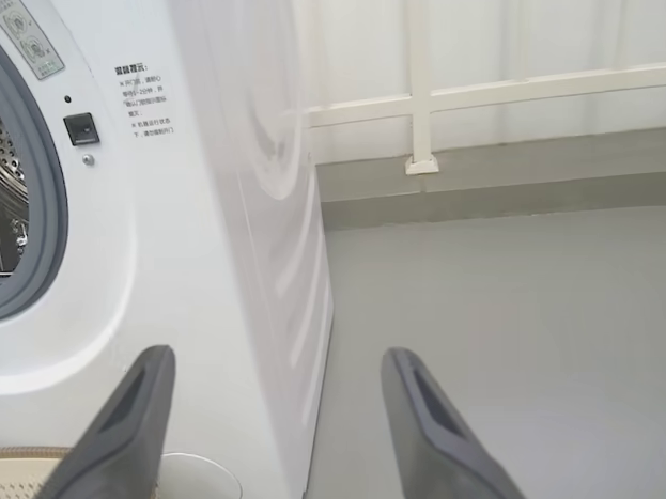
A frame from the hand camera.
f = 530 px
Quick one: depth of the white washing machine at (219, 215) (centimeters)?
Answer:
Estimated at 38.3 cm.
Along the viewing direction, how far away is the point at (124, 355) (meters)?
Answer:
The camera is 0.452 m from the point at (124, 355).
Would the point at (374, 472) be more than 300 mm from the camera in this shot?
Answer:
Yes
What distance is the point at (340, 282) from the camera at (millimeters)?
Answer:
Its depth is about 1054 mm.
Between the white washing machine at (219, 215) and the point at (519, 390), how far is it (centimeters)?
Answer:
Just about 53.6 cm.
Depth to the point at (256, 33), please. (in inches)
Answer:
20.1 in from the camera.
